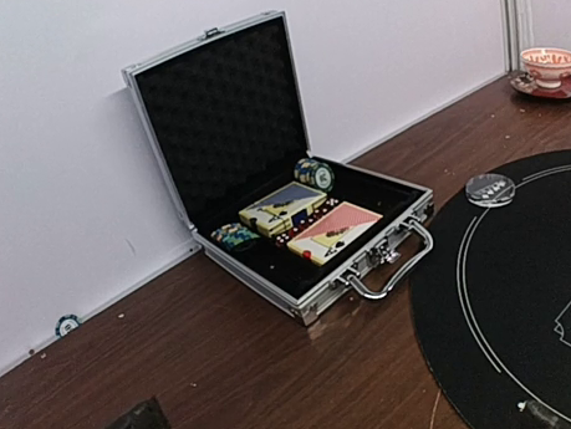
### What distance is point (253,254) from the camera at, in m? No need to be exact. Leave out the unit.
0.46

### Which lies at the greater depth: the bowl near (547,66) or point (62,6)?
bowl near (547,66)

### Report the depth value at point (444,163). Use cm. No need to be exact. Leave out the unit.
54

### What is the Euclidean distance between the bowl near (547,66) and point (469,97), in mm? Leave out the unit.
164

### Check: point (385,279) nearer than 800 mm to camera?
yes

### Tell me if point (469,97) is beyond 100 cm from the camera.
no

